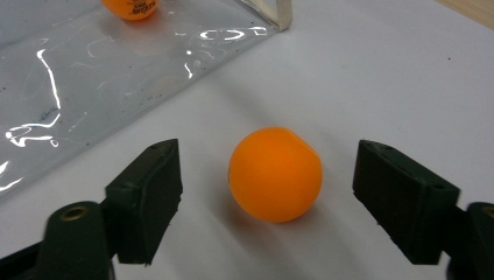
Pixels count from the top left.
What width must the gripper clear to close on the orange ball @ (275, 174)?
1) 0.8 cm
2) 0.4 cm
3) 1.7 cm
4) 3.8 cm
Answer: 4
How far into the scene is the orange ball @ (275, 174), counting from the camera?
1) 9.4 cm
2) 4.4 cm
Answer: 1
